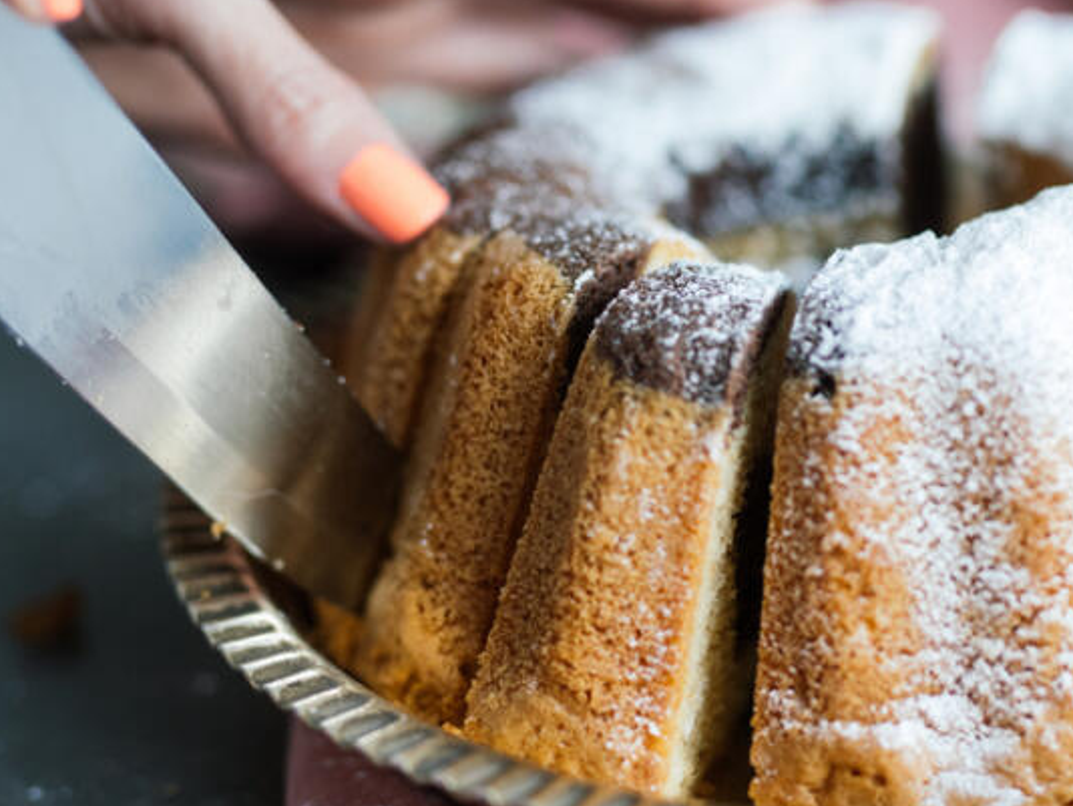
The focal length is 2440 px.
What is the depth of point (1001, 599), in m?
0.39
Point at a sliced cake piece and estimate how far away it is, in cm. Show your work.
Position in the image: (639, 541)
Opposite edges: (583, 774), (712, 264)
Size in pixels = √((712 - 583)² + (774 - 264)²) = 526 px
Physical size ≈ 8.7 cm
Depth = focal length × physical size / size in pixels = 2440 × 8.7 / 526 = 40.4 cm
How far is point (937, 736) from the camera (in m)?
0.39
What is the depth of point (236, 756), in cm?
45.9
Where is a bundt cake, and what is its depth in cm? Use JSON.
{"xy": [925, 413], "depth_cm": 39.8}
